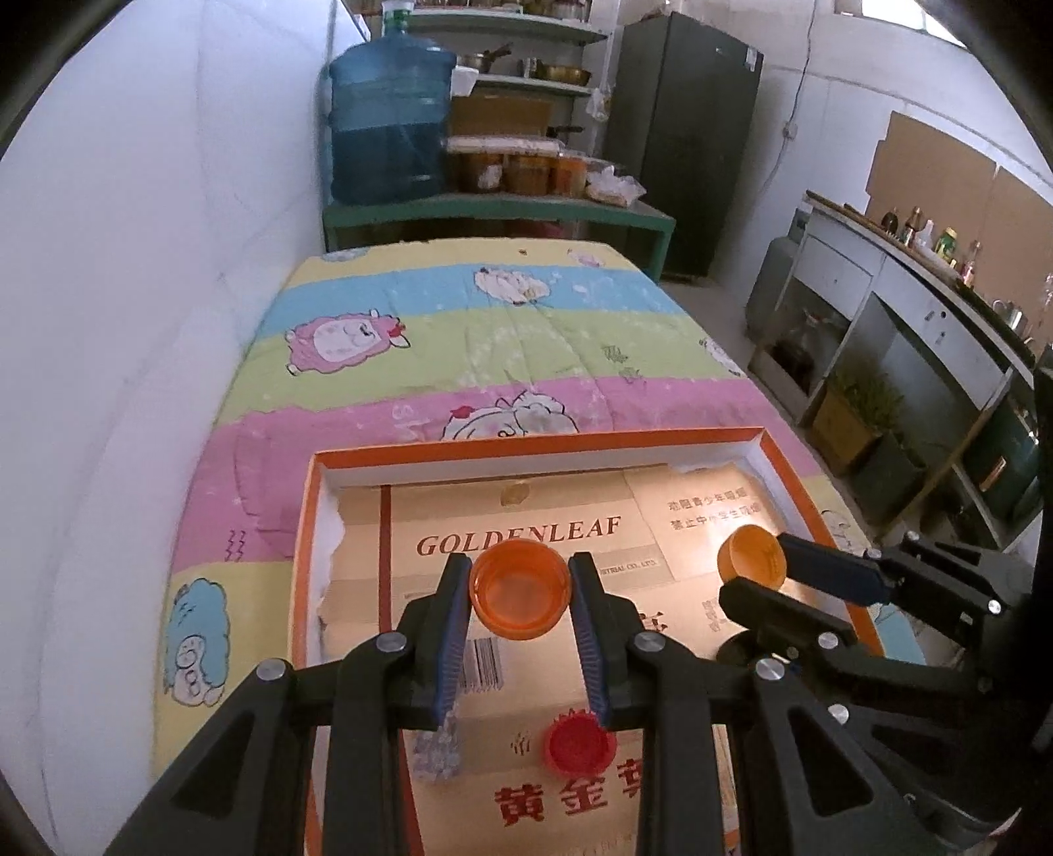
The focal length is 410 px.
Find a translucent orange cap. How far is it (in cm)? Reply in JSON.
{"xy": [520, 591], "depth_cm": 12.0}
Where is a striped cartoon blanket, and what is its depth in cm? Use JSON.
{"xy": [501, 343], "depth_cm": 34.6}
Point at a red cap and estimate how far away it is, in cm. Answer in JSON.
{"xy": [580, 745], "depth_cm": 13.8}
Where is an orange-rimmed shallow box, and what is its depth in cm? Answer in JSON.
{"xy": [540, 443], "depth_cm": 23.0}
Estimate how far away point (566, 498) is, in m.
0.236
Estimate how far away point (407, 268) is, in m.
0.452
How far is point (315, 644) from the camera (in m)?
0.155
